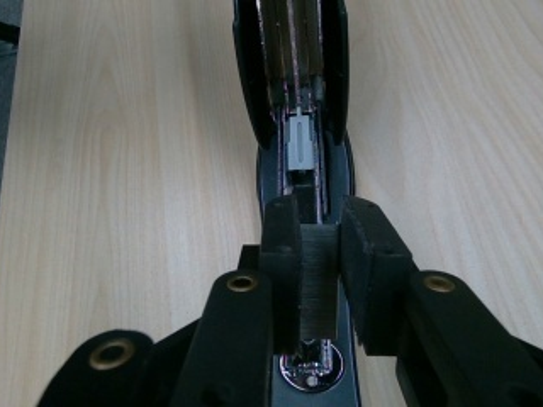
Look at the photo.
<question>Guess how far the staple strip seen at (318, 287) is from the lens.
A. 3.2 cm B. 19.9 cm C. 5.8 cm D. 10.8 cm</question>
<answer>D. 10.8 cm</answer>
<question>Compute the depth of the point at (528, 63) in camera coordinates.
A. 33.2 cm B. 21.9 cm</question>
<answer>B. 21.9 cm</answer>
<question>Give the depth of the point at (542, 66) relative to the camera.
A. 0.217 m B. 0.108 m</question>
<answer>A. 0.217 m</answer>
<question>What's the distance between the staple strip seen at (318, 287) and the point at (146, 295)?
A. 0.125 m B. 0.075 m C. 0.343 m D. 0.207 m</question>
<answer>A. 0.125 m</answer>
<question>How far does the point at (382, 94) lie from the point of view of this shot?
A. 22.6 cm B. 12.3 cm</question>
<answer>A. 22.6 cm</answer>
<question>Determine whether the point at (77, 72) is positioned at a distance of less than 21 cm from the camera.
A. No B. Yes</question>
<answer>A. No</answer>
